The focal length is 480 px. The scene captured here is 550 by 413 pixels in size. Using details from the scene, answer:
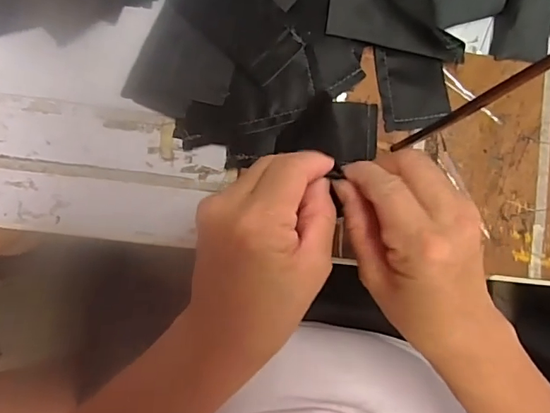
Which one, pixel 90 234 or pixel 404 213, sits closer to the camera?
pixel 404 213

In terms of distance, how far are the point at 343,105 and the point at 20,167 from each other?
0.249 m

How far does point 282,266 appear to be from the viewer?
0.223 meters

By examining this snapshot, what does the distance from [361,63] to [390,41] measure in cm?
2.9

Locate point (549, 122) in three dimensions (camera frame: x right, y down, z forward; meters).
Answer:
(0.229, -0.070, 0.378)

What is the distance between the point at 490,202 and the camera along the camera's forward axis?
37.6 centimetres

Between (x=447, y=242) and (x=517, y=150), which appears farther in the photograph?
(x=517, y=150)

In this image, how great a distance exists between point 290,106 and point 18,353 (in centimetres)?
111.2

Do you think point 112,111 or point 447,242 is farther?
point 112,111

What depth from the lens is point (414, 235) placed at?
0.719 ft

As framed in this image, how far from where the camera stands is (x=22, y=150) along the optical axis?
0.374 meters

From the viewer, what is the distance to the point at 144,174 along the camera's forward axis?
1.236ft

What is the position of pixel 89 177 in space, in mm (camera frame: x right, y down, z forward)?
(-140, -24, 377)

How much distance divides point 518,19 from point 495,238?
179 millimetres

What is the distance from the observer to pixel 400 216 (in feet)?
0.736

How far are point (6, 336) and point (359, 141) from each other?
1113mm

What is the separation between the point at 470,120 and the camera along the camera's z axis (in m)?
0.376

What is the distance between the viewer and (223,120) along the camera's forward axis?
366 millimetres

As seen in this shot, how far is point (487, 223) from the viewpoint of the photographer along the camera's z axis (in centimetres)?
37.7

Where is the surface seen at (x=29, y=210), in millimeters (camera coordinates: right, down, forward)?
(-182, 0, 376)

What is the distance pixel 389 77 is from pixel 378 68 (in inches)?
0.44
